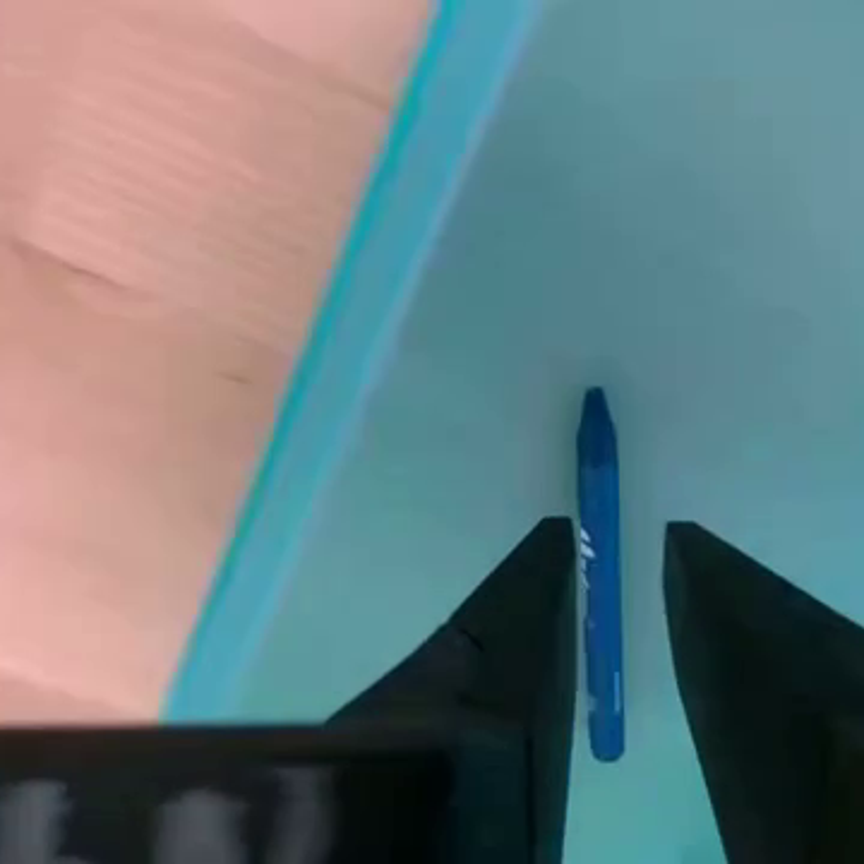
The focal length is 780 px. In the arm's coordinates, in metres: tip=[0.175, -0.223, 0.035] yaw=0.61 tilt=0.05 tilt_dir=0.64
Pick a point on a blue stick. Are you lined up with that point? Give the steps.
Blue stick: at (598, 435)
Going straight down, the gripper lands at: (584, 435)
Gap right in the image ≈ 0.002 m
Gap up in the image ≈ 0.000 m
Image right, in the arm's axes = (cos(yaw), sin(yaw)) = (cos(0.61), sin(0.61)) = (0.820, 0.573)
Image up, in the arm's axes = (-sin(yaw), cos(yaw)) = (-0.573, 0.820)
Move = gap right × image right + gap up × image up = 0.002 × (0.820, 0.573) + 0.000 × (-0.573, 0.820) = (0.002, 0.001) m
New position = tip + move = (0.175, -0.223) + (0.002, 0.001) = (0.177, -0.222) m
Length of the move = √(0.002² + 0.001²) = 0.002 m
Lined up (within 0.02 m)? 0.002 < 0.02, so yes
